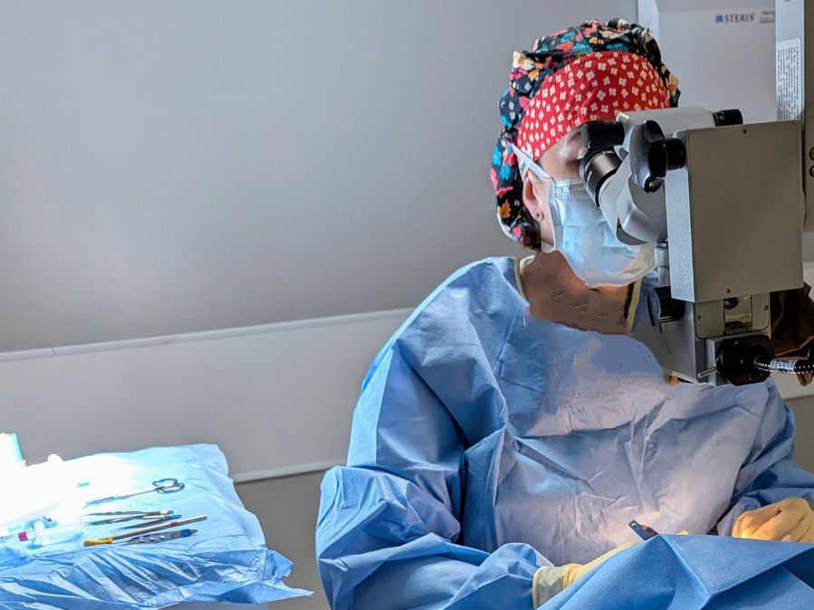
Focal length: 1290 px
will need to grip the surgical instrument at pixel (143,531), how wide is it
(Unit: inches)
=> 0.4 inches
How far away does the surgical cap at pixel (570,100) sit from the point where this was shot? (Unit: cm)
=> 177.3 centimetres
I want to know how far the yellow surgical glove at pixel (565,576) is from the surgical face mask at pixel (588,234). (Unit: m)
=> 0.436 metres
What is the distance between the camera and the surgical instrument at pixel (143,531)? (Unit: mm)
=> 1709 millimetres
